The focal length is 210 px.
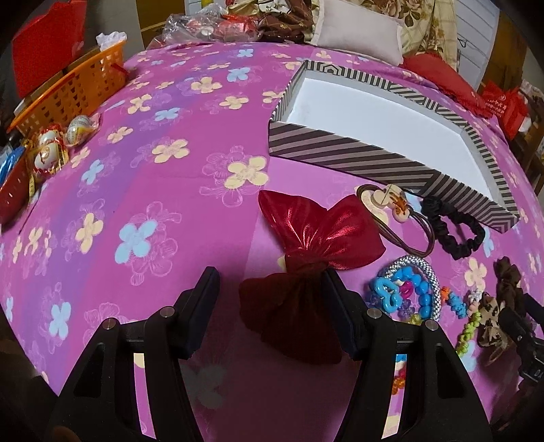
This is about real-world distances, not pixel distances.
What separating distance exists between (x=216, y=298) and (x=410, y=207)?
16.5 cm

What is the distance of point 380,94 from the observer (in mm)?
265

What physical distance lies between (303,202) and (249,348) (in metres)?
0.094

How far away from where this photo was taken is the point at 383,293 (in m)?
0.101

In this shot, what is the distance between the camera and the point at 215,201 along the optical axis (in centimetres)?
15.5

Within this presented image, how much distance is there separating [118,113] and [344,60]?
504 mm

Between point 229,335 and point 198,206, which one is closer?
point 229,335

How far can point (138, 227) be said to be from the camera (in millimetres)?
142

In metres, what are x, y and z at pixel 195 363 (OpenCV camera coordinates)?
(-0.043, 0.082, 0.097)

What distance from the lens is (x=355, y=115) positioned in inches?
8.92

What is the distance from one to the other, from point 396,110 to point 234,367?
37.3 centimetres

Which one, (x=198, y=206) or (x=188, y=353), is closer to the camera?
(x=188, y=353)

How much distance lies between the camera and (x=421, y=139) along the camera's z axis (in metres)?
0.215

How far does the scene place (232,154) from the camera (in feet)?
0.598

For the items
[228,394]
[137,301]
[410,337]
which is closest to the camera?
[410,337]

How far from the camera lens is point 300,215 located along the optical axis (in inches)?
4.94

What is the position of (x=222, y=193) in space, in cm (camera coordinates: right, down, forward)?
(-3.6, -2.2, 15.9)

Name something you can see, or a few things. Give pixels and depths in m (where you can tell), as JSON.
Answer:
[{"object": "bed", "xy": [136, 190], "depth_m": 0.161}, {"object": "red bow", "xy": [313, 269], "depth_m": 0.111}, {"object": "orange lattice plastic basket", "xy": [68, 92]}]
